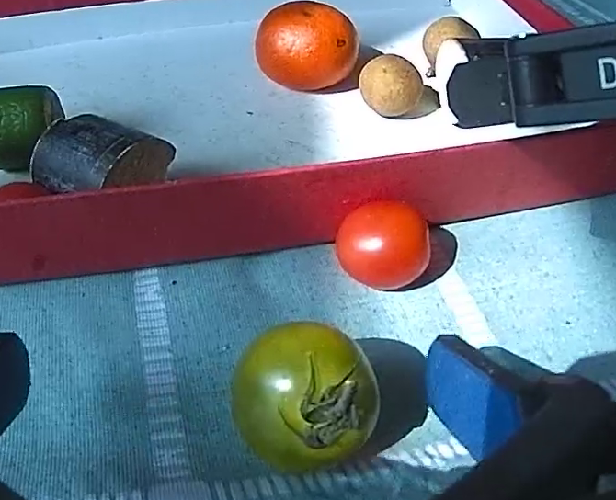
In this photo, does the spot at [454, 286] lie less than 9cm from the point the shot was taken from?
nope

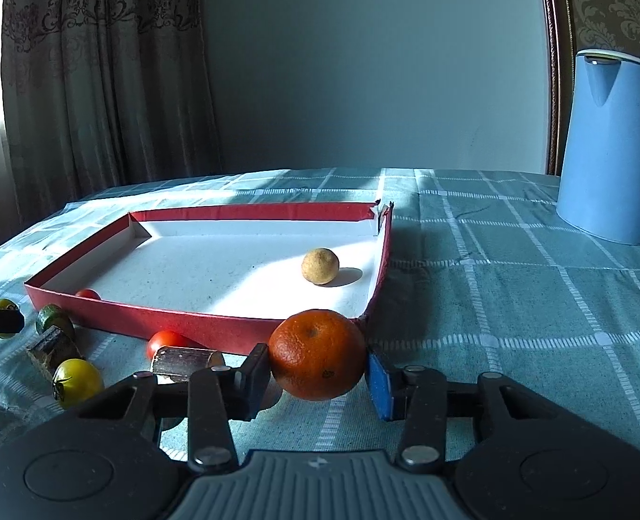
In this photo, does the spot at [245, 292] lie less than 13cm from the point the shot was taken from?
nope

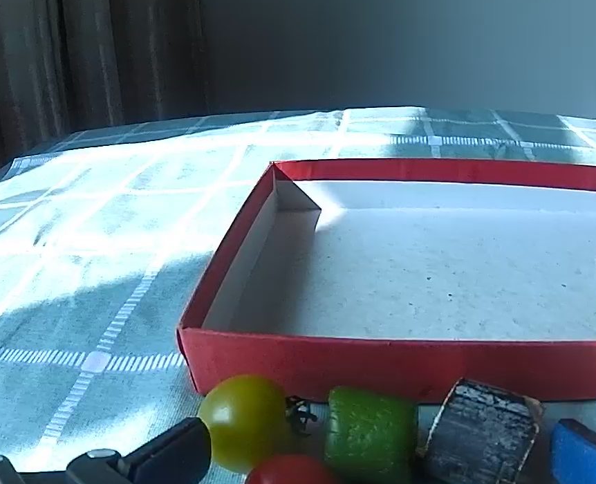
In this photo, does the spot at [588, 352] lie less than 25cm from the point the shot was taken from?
yep

